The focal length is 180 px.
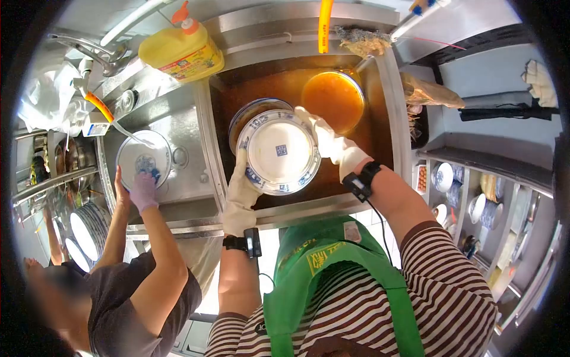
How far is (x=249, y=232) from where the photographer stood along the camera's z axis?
40.8cm

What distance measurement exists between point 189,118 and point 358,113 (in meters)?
0.692

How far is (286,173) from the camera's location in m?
0.453

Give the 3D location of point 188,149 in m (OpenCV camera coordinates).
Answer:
(-0.447, -0.131, 0.716)

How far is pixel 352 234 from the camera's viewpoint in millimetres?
570

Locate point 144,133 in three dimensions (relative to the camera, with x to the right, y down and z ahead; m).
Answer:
(-0.569, -0.179, 0.534)

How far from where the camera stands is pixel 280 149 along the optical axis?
0.428 meters

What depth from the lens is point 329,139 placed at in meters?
0.453

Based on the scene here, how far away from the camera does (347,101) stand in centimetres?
59.1

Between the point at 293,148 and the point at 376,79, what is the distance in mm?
433

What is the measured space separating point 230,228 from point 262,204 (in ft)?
0.599

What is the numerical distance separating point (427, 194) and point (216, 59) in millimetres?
1724

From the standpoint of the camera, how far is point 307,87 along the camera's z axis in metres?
0.572

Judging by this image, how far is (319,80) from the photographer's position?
561mm

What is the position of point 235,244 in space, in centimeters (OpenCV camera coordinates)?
(-12.7, 15.5, 40.2)

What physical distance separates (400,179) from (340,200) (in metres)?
0.299

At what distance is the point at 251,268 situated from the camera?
14.93 inches
